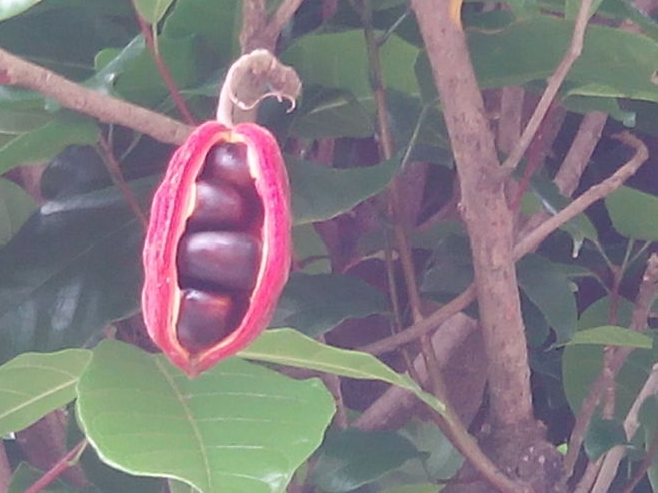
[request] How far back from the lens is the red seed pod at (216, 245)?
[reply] 54.6 centimeters.
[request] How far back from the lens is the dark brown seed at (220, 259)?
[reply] 54.5 centimeters.
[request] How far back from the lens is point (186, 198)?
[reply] 54.1 centimeters.
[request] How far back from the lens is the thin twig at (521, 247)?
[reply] 65.4 centimeters.
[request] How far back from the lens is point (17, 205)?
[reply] 72.9 centimeters.
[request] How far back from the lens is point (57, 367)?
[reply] 62.9 centimeters.
